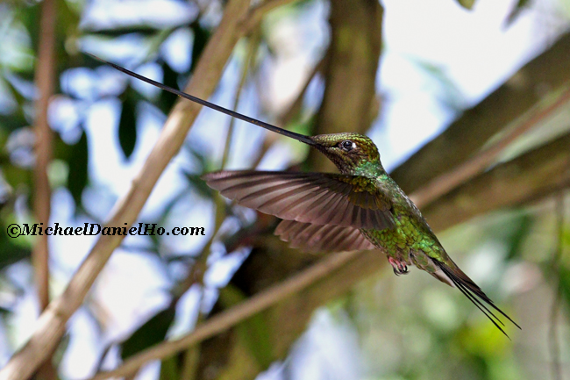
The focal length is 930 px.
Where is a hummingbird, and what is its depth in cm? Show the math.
Position in the image: (342, 205)
Opposite edges: (89, 54), (517, 325)
Apparent size = sqrt((517 - 89)^2 + (325 - 54)^2) = 507 px
Real size: about 19.8 cm
Distance = focal length * real size / apparent size = 930 * 19.8 / 507 = 36.3 cm
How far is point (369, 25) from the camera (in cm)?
51.1
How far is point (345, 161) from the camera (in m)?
0.37
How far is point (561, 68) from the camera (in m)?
0.52
